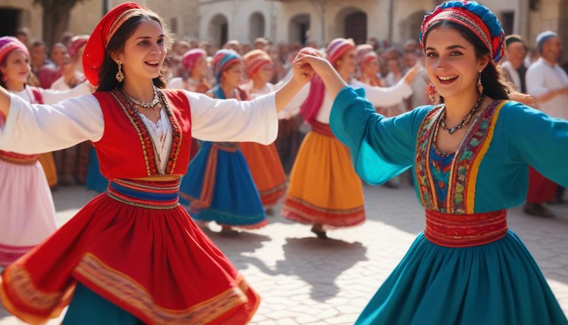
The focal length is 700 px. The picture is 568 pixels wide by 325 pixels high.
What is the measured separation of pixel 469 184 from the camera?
2.76 metres

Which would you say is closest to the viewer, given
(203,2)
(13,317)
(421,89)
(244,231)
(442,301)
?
(442,301)

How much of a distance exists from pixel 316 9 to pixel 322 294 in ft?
72.4

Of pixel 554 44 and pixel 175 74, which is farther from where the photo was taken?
pixel 175 74

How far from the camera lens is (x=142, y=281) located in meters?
2.84

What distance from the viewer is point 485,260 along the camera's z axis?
8.88 feet

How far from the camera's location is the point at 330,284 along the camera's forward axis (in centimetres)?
548

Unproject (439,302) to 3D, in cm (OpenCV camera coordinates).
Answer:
(58, 52, 264)

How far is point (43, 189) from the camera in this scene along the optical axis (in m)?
5.15

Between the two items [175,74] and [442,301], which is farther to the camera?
[175,74]

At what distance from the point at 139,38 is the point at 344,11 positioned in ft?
74.5

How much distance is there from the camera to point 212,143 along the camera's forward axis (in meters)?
7.30

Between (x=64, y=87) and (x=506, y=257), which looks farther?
(x=64, y=87)

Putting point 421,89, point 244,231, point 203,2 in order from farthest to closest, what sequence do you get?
point 203,2
point 421,89
point 244,231

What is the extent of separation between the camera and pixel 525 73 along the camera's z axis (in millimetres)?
9477

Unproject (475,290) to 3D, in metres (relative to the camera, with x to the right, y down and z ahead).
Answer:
(0.72, 0.48, 2.63)

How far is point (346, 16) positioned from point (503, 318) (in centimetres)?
2373

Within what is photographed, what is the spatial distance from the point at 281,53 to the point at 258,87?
8.07 meters

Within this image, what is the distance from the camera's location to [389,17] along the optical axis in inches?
893

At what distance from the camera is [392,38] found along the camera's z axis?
22704 millimetres

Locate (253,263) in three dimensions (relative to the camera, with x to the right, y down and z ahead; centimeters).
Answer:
(-26, 87, 608)

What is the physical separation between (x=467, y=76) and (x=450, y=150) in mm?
309

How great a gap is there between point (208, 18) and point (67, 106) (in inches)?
1224
